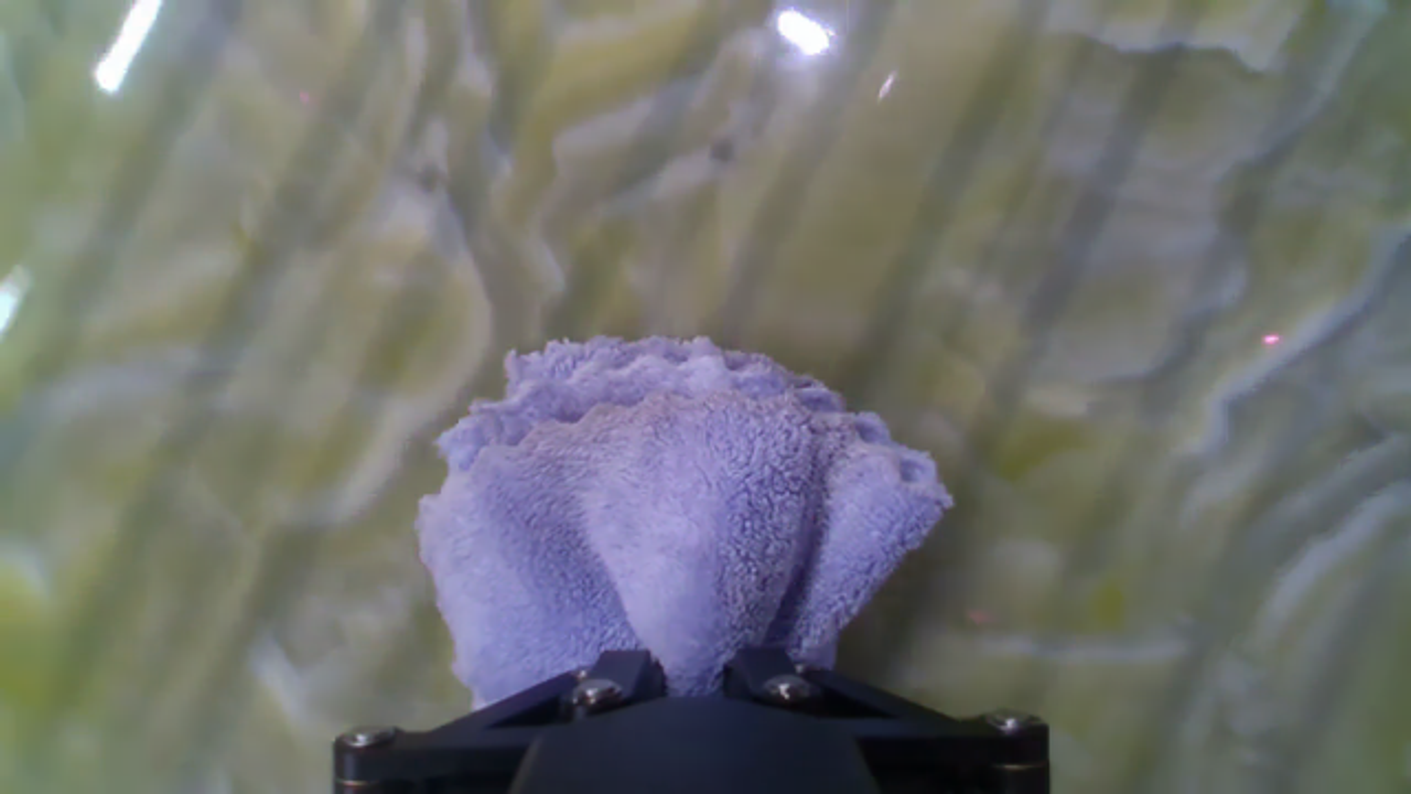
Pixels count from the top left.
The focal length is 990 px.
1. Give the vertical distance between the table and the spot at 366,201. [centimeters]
~0 cm
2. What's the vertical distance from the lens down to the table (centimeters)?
~28 cm
